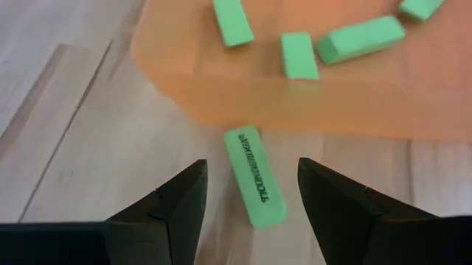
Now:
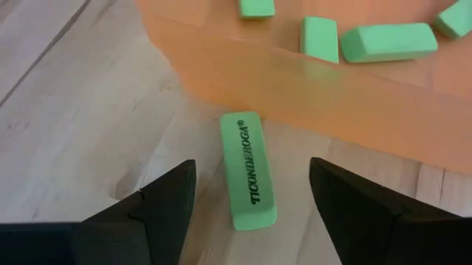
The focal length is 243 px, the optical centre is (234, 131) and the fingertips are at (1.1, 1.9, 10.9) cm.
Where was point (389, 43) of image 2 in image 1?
[359, 41]
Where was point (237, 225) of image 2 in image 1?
[255, 223]
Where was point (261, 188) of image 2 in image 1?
[268, 188]
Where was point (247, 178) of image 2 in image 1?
[254, 181]
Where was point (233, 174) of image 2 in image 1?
[242, 180]
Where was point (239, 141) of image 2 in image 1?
[242, 152]
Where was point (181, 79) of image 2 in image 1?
[186, 112]
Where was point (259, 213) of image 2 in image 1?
[270, 210]
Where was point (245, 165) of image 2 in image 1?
[251, 171]
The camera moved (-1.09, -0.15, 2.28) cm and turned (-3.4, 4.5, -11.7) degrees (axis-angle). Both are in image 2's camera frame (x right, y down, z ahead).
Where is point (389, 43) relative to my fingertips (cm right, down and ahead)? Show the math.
Match in image 1: (359, 41)
Lens distortion: small
With the camera's turn undone = (359, 41) rotated by (3.4, -4.5, 11.7) degrees = (355, 53)
Disparity in x = 355 - 389 = -34 px
Pixels from centre = 355 - 234 = 121 px
Depth = (focal length * move right - pixels from centre * move ahead) / disparity = (243 * (-1.09) - 121 * 2.28) / (-34) = (-264.87 - 275.88) / (-34) = -540.75 / (-34) = 15.9 cm
Right of the camera ~ 10.3 cm
Down from the camera ~ -5.8 cm
Offset = (right, down, depth) - fingertips = (10.3, -5.8, 15.9) - (1.1, 1.9, 10.9) = (9.2, -7.7, 5.0) cm
Would closing now pinch that exact spot? no
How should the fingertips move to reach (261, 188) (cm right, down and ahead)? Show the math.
Match in image 1: (268, 188)
Lens distortion: small
With the camera's turn undone = (268, 188) rotated by (3.4, -4.5, 11.7) degrees = (238, 176)
Disparity in x = 238 - 261 = -23 px
Pixels from centre = 238 - 234 = 4 px
Depth = (focal length * move right - pixels from centre * move ahead) / disparity = (243 * (-1.09) - 4 * 2.28) / (-23) = (-264.87 - 9.12) / (-23) = -273.99 / (-23) = 11.9 cm
Right of the camera = (x - centre x) * depth / focal length = (261 - 234) * 11.9 / 243 = 1.3 cm
Down from the camera = (y - centre y) * depth / focal length = (188 - 131) * 11.9 / 243 = 2.8 cm
Offset = (right, down, depth) - fingertips = (1.3, 2.8, 11.9) - (1.1, 1.9, 10.9) = (0.2, 0.9, 1.0) cm
Would closing now pinch that exact spot? maybe
